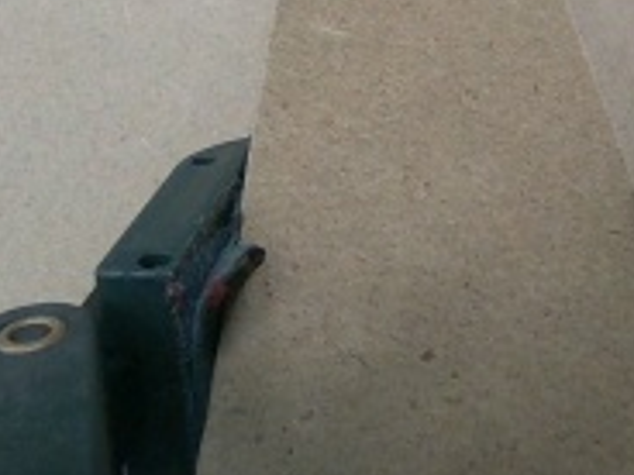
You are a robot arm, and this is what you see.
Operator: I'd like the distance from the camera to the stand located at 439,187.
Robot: 0.100 m
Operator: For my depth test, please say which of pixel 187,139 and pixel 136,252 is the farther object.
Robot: pixel 187,139
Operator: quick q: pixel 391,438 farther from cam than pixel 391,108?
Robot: no
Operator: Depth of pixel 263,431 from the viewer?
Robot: 0.079 m
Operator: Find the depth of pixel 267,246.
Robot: 0.094 m
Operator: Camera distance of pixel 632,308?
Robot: 0.089 m
